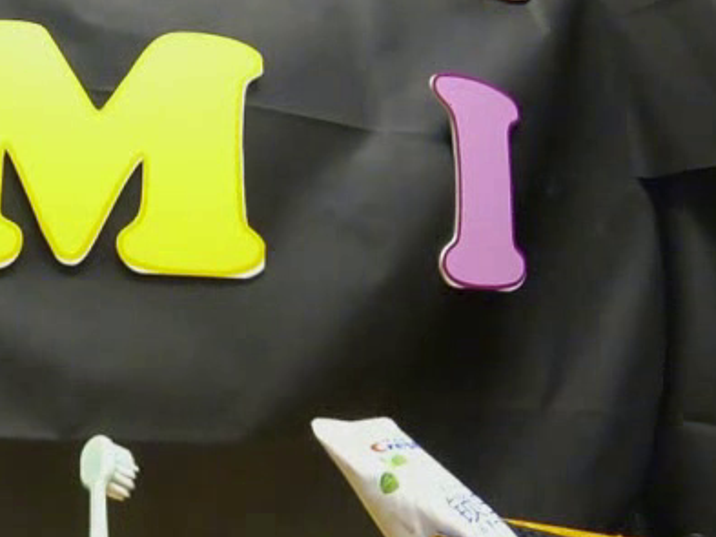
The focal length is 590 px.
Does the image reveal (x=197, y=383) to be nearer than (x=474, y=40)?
Yes

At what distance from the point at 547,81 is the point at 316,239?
1.610 feet

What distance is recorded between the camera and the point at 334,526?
56.1cm

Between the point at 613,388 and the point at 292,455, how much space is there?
0.45 m

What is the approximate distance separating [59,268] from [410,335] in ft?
1.17

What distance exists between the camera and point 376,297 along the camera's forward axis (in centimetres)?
59.0

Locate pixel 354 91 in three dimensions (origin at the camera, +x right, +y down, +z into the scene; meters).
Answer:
(0.010, -0.225, 0.644)

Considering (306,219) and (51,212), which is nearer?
(51,212)

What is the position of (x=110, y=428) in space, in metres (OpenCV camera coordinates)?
(-0.200, 0.150, 0.429)

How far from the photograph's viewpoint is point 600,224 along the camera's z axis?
777 mm

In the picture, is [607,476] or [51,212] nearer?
[51,212]

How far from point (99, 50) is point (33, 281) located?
268 millimetres

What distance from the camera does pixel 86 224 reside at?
449 mm

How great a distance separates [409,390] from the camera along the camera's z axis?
60.8 centimetres

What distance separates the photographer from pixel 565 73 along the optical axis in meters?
0.81

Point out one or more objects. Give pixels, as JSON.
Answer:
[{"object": "toothpaste", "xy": [405, 483]}]

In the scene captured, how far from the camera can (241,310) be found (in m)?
0.51

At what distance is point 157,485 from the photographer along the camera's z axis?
45.0 cm
